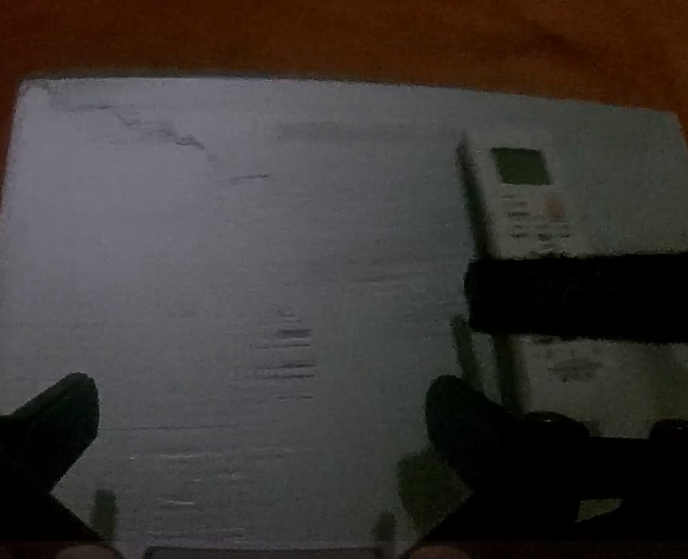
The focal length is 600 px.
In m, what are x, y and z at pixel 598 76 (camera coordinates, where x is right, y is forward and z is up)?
(0.174, 0.364, 0.131)

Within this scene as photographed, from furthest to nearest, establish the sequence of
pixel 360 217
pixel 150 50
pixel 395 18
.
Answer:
pixel 395 18
pixel 150 50
pixel 360 217

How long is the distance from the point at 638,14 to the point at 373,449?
396 mm

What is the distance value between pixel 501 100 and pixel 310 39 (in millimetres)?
110

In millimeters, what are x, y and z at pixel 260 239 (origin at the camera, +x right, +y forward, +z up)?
(-32, 235, 15)

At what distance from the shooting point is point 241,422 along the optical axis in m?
0.209

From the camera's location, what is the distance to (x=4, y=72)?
0.264m

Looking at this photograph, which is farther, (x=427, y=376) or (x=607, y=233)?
(x=607, y=233)

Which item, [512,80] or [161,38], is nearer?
[161,38]

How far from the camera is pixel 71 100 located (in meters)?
0.234

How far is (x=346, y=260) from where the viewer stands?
241 millimetres

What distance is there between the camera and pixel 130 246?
0.220 m

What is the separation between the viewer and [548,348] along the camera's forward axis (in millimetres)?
225

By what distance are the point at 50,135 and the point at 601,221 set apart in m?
0.255

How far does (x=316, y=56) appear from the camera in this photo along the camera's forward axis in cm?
31.3

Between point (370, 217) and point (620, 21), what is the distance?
29.8cm

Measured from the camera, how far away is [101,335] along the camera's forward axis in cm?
20.6

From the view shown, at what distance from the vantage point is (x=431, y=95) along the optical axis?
11.02 inches

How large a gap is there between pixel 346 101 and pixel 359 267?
8.0 centimetres

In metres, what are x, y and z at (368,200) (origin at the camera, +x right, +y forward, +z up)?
(0.010, 0.253, 0.033)

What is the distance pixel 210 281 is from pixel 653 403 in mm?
192

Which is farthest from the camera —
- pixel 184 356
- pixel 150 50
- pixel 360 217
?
pixel 150 50
